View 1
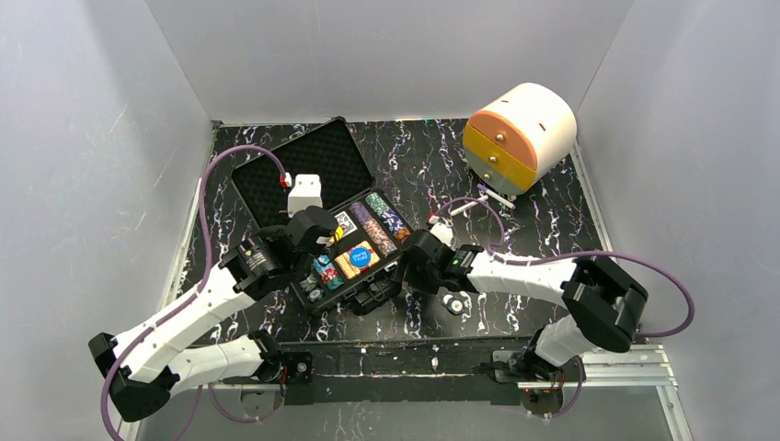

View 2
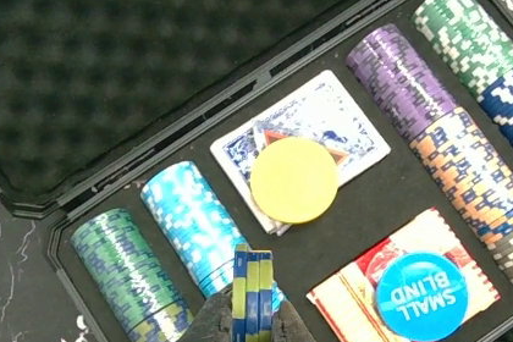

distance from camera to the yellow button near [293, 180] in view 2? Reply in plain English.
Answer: Its depth is about 302 mm.
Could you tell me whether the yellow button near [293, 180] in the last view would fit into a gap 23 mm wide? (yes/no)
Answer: no
